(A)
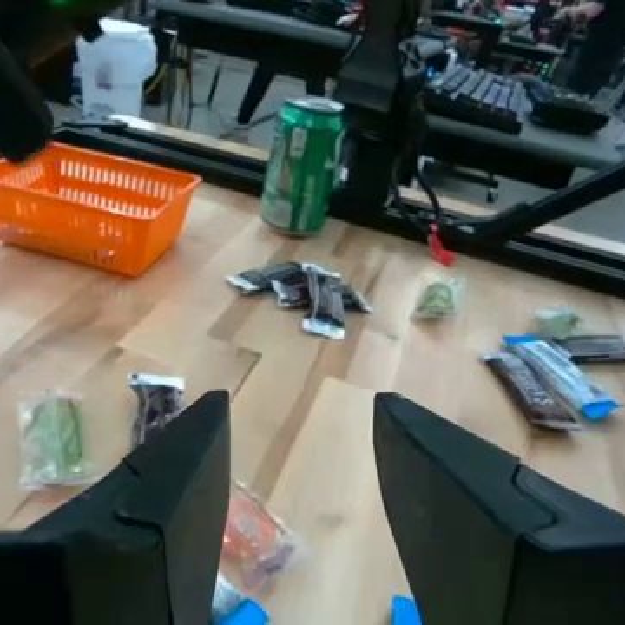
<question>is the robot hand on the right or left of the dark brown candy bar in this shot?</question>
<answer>left</answer>
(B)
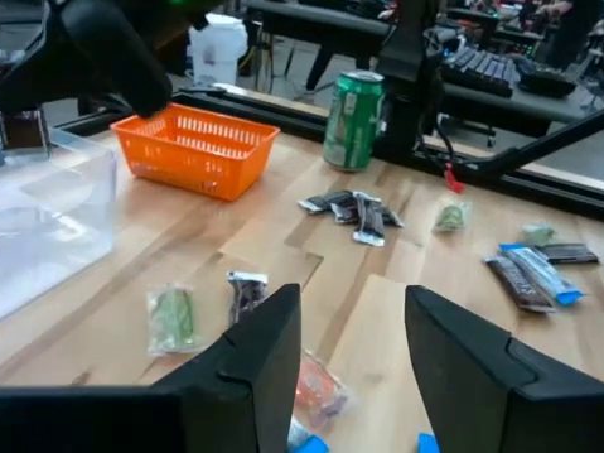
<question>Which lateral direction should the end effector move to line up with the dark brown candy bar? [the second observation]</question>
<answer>right</answer>
